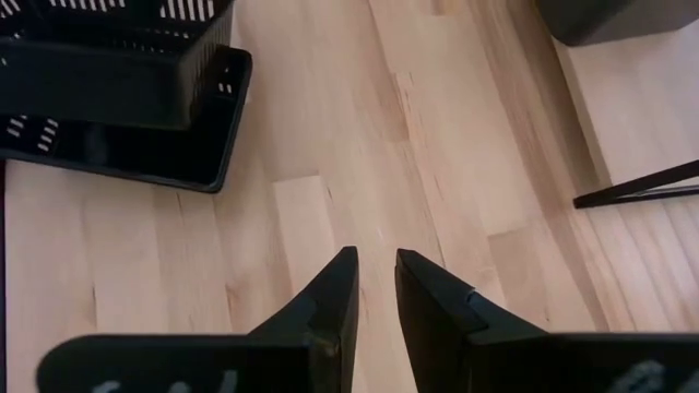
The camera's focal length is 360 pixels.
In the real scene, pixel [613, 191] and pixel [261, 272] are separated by 0.32m, point to point.
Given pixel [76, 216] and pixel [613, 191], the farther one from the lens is pixel [613, 191].
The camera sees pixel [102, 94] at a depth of 0.17m.
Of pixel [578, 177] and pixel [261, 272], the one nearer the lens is pixel [261, 272].
